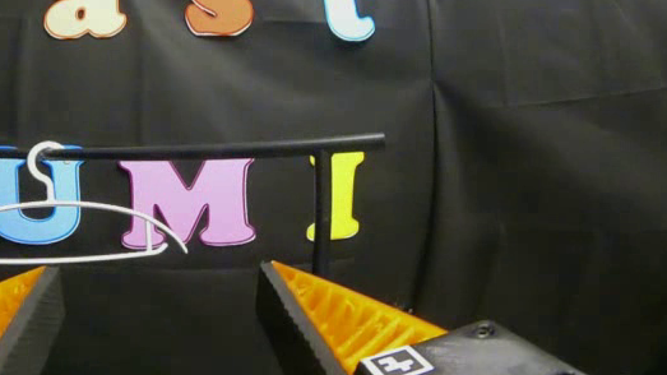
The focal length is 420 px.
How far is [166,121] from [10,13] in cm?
56.0

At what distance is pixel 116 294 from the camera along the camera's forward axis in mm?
935

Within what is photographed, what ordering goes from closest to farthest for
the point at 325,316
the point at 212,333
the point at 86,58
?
the point at 325,316, the point at 86,58, the point at 212,333

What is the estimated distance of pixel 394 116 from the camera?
1167mm

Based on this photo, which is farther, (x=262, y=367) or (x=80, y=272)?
(x=262, y=367)

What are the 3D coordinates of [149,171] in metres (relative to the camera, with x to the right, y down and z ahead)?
(-0.442, -0.036, 0.921)

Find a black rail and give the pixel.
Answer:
(227, 146)

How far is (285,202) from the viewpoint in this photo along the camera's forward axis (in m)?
1.076

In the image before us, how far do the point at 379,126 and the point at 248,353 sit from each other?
802 millimetres

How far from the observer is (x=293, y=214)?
42.94 inches

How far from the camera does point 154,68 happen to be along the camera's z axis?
90.2 centimetres

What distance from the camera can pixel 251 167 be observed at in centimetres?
103.2

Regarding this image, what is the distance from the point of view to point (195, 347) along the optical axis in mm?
1032

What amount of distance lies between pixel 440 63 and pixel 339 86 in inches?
14.04

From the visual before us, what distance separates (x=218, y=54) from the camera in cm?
97.2

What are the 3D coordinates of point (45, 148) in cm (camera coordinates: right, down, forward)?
(-35.5, -4.2, 41.7)

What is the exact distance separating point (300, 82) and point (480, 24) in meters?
0.602

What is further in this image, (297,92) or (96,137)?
(297,92)
